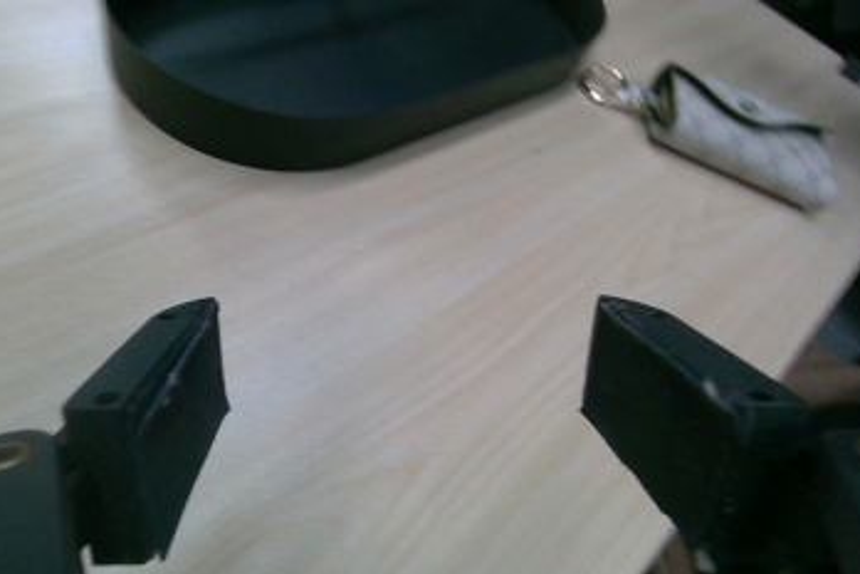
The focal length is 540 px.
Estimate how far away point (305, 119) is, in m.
0.203
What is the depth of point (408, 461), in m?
0.172
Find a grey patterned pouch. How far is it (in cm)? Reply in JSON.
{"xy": [725, 129], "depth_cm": 29.3}
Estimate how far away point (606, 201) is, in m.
0.269
